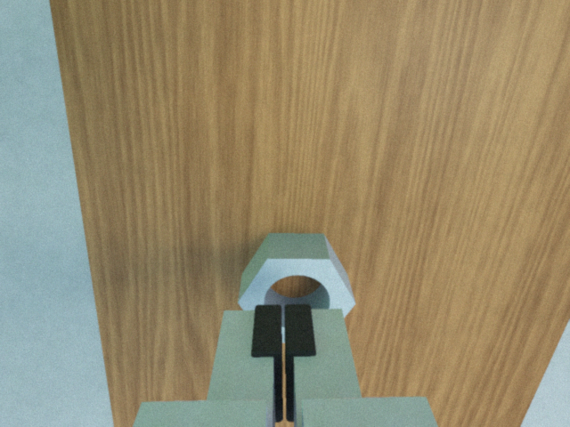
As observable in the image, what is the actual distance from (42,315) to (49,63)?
0.355ft

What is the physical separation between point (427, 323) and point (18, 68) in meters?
0.19

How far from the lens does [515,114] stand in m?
0.14

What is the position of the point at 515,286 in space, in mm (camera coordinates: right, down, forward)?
(100, 31, 171)

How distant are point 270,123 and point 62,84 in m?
0.07

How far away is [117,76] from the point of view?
134 mm

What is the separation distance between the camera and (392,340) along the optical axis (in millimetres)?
182

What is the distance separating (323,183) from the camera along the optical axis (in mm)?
150

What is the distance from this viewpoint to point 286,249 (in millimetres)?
146

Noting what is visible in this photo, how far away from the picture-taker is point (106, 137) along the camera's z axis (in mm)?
142

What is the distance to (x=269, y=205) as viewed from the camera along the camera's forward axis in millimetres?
154

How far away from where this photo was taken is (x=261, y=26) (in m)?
0.13

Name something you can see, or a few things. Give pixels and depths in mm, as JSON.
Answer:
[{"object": "nut", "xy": [292, 261], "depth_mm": 140}]

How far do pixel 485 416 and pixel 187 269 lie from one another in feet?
0.56

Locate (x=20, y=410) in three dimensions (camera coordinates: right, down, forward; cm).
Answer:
(-13.3, 9.9, 19.8)

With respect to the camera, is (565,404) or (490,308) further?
(565,404)

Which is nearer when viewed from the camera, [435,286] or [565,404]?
[435,286]

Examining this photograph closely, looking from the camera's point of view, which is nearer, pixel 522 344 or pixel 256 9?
pixel 256 9
